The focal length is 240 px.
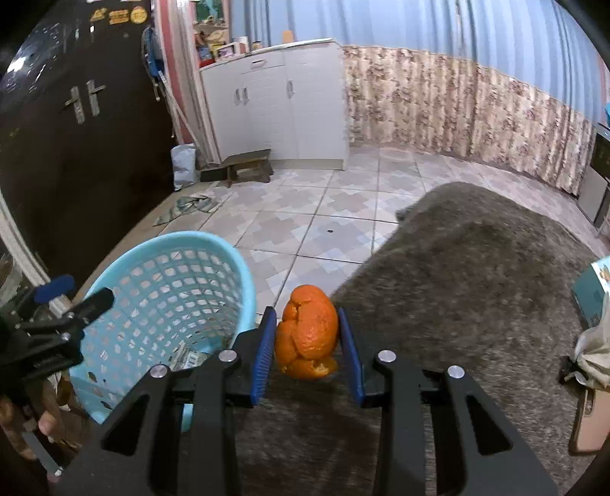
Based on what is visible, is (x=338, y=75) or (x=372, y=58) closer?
(x=338, y=75)

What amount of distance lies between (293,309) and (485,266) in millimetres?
188

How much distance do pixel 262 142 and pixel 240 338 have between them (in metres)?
1.699

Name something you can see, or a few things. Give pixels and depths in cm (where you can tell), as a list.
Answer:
- light blue box (594, 294)
- basket (172, 239): 27.4 cm
- grey-brown furry cover (476, 286): 16.3 cm
- phone (588, 423)
- orange peel (307, 335): 9.7 cm
- dark double door (76, 153)

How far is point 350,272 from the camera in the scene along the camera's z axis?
871 mm

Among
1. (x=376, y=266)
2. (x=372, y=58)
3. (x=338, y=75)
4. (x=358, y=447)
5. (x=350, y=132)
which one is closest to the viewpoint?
(x=358, y=447)

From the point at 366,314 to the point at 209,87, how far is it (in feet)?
6.028

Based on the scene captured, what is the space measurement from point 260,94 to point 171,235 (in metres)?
1.452

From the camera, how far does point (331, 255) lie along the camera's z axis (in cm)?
94.8

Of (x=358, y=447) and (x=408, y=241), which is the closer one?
(x=358, y=447)

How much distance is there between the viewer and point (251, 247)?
103.7 centimetres

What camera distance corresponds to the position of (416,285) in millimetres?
176

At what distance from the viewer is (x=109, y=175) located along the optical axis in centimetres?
107.9

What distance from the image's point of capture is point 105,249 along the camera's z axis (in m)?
1.141

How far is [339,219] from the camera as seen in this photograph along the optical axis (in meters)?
1.125

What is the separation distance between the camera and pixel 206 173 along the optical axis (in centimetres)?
165.9

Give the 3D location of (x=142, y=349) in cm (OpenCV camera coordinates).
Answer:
(-25.5, 15.4, 27.8)

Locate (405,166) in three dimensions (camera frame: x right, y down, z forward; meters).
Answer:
(0.745, -0.627, 1.564)
